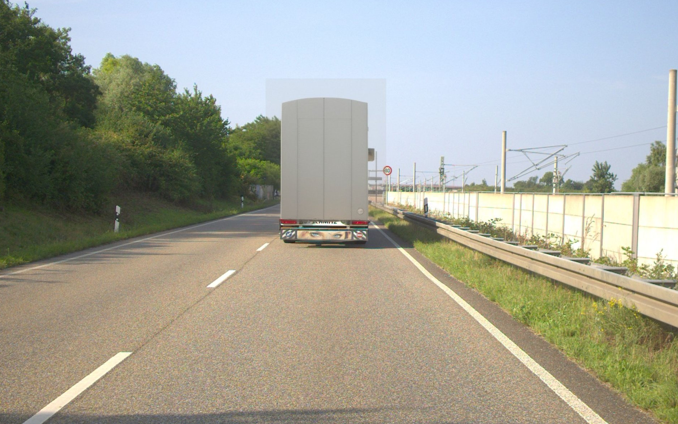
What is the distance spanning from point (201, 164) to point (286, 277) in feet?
189

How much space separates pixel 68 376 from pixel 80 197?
37.3m

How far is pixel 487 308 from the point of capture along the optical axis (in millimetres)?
16384

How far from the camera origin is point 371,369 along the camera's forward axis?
10.8m

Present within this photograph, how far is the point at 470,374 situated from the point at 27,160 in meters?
33.4

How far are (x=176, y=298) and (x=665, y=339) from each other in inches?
315

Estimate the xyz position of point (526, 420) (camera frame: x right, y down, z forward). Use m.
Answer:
(1.27, 1.41, 8.37)

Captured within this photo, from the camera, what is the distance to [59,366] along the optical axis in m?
10.7

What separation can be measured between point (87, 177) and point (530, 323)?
34.6 meters

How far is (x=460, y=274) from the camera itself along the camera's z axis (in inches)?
916

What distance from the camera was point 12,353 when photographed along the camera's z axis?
1145 cm

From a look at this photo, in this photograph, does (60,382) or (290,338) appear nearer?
(60,382)

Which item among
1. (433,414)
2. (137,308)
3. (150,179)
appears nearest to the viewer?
(433,414)

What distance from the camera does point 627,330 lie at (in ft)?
38.8

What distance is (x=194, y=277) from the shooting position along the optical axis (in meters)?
21.6

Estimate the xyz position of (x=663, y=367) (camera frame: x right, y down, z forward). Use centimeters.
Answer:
(277, 132, 1052)

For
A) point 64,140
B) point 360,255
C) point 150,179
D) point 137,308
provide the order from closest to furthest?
point 137,308 → point 360,255 → point 64,140 → point 150,179

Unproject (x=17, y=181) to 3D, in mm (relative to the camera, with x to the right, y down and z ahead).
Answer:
(-10795, -1010, 41278)

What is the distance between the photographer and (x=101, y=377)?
10.1 m

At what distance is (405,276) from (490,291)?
15.0ft

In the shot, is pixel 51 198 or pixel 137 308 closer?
pixel 137 308

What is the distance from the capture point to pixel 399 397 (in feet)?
30.4
